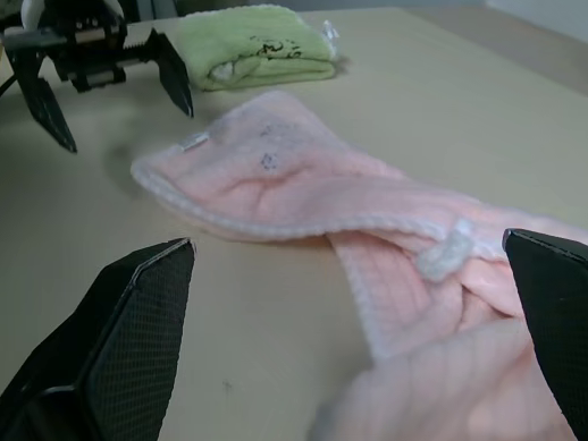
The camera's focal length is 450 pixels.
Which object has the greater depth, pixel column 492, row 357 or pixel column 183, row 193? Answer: Pixel column 183, row 193.
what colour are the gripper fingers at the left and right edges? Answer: black
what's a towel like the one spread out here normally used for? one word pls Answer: Drying
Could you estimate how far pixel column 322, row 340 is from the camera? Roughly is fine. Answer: 218 millimetres.
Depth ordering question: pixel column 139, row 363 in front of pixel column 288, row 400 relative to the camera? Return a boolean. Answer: True
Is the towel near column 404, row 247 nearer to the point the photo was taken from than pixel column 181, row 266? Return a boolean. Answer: False
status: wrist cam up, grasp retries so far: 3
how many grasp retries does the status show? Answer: The status shows 3 grasp retries so far.
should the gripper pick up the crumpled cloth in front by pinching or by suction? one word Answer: Pinching
